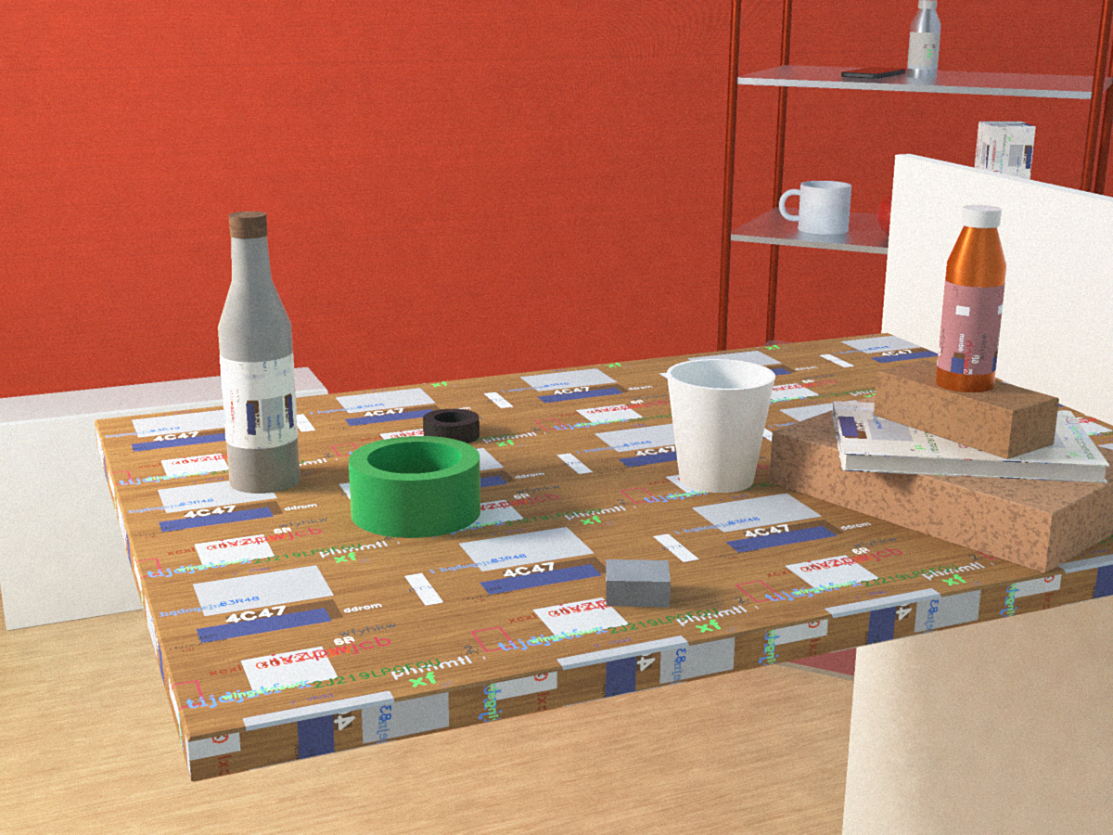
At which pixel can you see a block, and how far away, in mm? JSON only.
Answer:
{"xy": [637, 583], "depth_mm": 978}

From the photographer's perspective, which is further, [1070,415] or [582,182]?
[582,182]

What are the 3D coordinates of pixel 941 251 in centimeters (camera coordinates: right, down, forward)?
(43.3, -18.6, 158.3)

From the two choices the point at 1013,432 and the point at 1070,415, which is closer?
the point at 1013,432

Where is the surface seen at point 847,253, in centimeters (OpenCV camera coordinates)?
(81.1, -45.7, 392.6)

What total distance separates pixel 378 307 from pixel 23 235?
0.839m

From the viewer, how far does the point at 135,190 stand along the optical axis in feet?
10.556

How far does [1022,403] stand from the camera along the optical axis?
3.598 feet

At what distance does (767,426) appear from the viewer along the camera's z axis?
1360 millimetres

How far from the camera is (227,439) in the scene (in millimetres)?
1186

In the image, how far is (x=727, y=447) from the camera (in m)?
1.173

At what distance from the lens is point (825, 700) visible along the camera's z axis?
256.1 cm

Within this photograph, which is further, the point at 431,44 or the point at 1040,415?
the point at 431,44

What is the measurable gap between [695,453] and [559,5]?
2478 mm

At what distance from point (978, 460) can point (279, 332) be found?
0.567m

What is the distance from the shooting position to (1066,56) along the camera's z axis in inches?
156.84

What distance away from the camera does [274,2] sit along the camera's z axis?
320.0 centimetres

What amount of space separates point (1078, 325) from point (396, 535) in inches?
28.77
